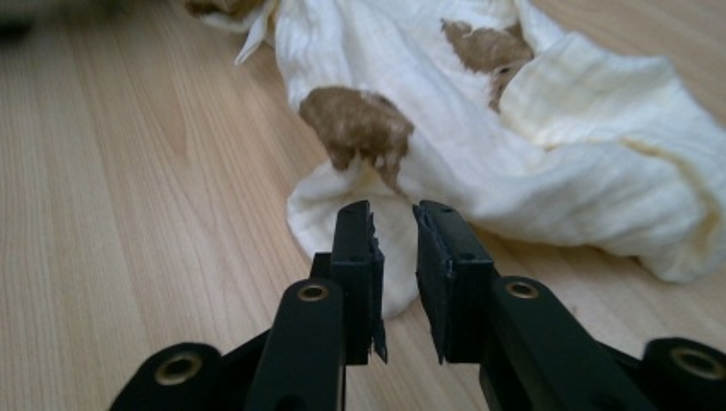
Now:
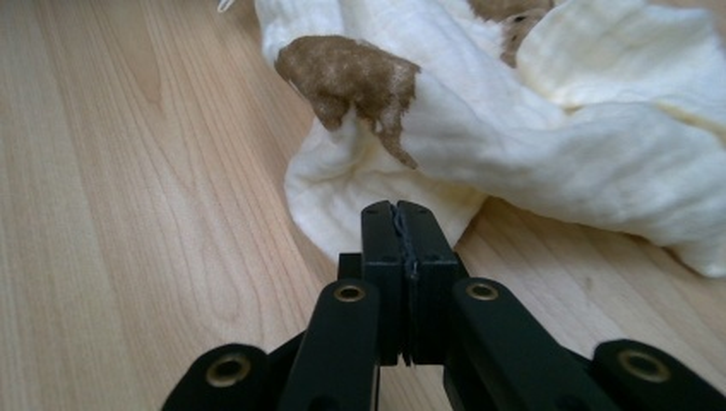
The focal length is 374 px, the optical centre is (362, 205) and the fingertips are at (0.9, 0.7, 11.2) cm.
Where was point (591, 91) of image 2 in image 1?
[568, 132]
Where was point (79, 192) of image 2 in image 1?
[114, 235]
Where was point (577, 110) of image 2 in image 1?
[552, 150]
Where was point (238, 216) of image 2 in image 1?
[255, 254]
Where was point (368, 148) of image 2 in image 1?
[368, 175]
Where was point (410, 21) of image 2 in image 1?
[404, 72]
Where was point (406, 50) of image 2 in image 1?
[401, 97]
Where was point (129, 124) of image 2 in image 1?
[158, 172]
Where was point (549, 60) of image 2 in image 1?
[528, 107]
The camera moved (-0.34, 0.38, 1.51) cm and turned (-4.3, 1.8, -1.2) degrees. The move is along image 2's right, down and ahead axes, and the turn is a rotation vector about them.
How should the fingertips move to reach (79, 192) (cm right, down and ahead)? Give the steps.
Same point in image 1: (114, 235)
Lens distortion: small
Corrected for the turn = (114, 235) rotated by (4.3, -1.8, 1.2) degrees = (97, 202)
Disparity in x = 97 - 79 = 18 px
Pixels from centre = 97 - 362 = -265 px
Depth = (focal length * move right - pixels from centre * move ahead) / disparity = (374 * (-0.34) - (-265) * 1.51) / 18 = (-127.16 - (-400.15)) / 18 = 272.99 / 18 = 15.2 cm
Right of the camera = (x - centre x) * depth / focal length = (79 - 362) * 15.2 / 374 = -11.5 cm
Down from the camera = (y - centre y) * depth / focal length = (192 - 205) * 15.2 / 374 = -0.5 cm
Offset = (right, down, depth) - fingertips = (-11.5, -0.5, 15.2) - (0.9, 0.7, 11.2) = (-12.4, -1.2, 4.0) cm
Is that point where the fingertips would close? no
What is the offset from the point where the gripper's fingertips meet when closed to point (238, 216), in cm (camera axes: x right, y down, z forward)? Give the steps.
Same point in image 1: (255, 254)
Lens distortion: small
Corrected for the turn = (255, 254) rotated by (4.3, -1.8, 1.2) degrees = (242, 224)
Disparity in y = 224 - 216 = 8 px, too small to triangulate
Depth: about 13.8 cm
Right of the camera = (x - centre x) * depth / focal length = (238 - 362) * 13.8 / 374 = -4.6 cm
Down from the camera = (y - centre y) * depth / focal length = (216 - 205) * 13.8 / 374 = 0.4 cm
Offset = (right, down, depth) - fingertips = (-4.6, 0.4, 13.8) - (0.9, 0.7, 11.2) = (-5.5, -0.3, 2.6) cm
Is that point where the fingertips would close? no
